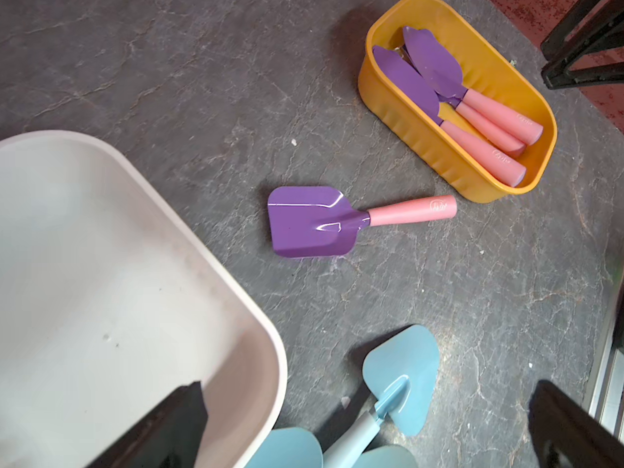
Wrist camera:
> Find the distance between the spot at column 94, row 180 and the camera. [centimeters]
Estimated at 29.4 cm.
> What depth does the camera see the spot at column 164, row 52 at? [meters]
0.358 m or so.
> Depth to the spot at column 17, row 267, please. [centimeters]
28.6 cm from the camera.
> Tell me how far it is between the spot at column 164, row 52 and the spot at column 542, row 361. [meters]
About 0.512 m apart.
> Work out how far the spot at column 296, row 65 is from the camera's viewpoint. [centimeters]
Roughly 38.9 cm.
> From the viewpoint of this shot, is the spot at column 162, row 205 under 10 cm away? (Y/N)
N.
